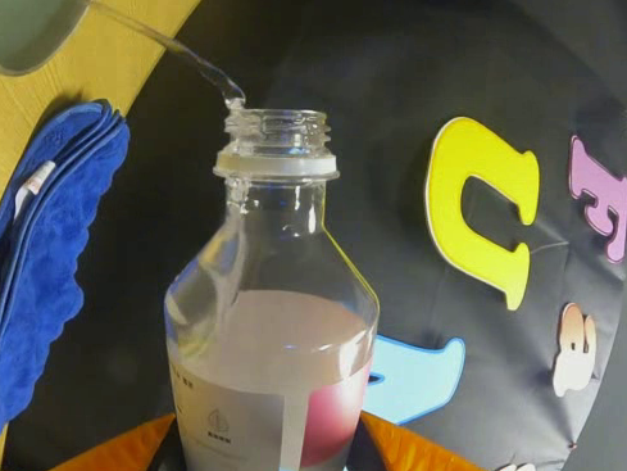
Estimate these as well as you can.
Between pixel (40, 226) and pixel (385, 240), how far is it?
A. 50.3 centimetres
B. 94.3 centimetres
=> A
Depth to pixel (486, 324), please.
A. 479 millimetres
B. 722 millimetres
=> B
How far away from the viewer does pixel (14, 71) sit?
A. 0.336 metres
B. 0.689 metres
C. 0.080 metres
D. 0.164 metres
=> C
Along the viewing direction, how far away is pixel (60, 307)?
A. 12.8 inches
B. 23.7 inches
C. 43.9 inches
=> A
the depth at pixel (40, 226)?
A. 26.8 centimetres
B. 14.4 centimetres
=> A
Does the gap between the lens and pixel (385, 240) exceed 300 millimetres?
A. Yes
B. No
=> A
